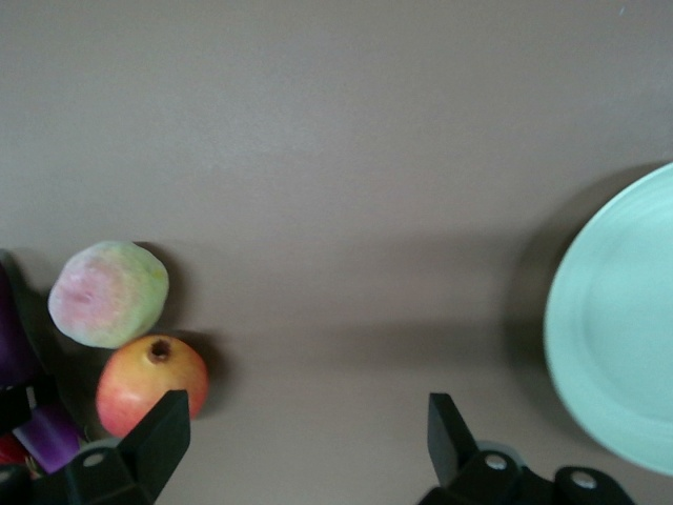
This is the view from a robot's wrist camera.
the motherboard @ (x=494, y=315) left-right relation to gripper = Not visible.
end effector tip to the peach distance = 7.5 inches.
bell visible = NO.
